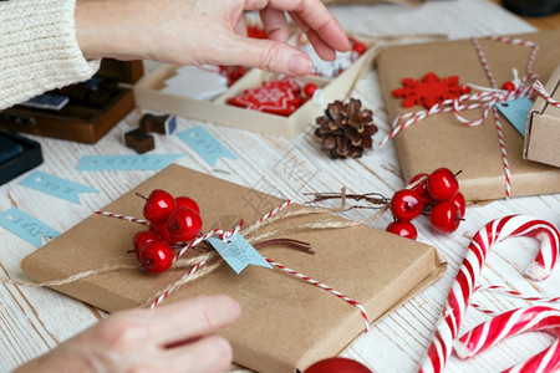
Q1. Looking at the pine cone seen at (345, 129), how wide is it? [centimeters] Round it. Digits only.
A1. 5

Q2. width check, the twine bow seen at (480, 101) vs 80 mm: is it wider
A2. yes

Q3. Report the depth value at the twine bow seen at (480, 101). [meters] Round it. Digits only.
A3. 0.85

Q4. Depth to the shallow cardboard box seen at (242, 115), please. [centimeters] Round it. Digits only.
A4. 88

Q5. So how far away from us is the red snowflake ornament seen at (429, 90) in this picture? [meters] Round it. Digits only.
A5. 0.87

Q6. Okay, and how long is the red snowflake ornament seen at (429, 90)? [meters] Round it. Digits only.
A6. 0.06

